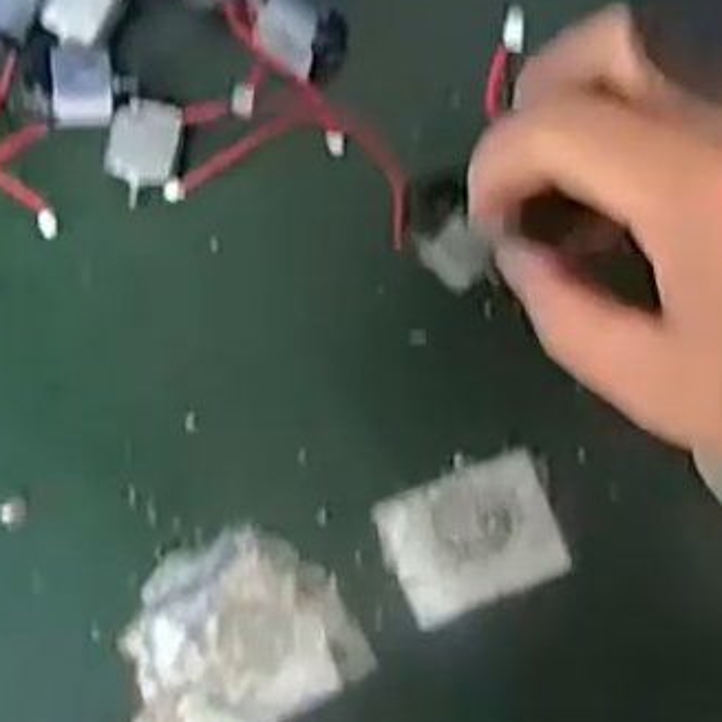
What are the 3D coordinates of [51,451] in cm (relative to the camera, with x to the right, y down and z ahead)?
(-8.7, 2.5, 38.8)

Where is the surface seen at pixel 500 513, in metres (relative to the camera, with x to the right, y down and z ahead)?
(0.039, 0.042, 0.380)

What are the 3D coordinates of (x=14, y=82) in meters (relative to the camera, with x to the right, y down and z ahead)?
(-0.097, -0.078, 0.377)

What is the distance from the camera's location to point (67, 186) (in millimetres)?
376

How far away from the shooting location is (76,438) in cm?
38.8

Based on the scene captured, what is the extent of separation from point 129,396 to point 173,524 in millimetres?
38

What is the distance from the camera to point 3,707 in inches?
15.62

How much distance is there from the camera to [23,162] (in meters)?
0.376

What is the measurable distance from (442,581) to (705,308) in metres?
0.156

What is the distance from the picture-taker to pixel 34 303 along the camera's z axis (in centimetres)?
38.4

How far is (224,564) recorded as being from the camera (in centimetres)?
38.5

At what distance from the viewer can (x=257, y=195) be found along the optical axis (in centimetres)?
37.7

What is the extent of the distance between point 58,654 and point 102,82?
0.526 ft

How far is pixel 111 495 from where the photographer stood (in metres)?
0.388

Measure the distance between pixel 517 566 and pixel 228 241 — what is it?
12.1 centimetres

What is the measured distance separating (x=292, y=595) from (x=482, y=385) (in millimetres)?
79

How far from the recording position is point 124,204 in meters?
0.376

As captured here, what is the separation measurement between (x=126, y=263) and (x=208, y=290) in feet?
0.078
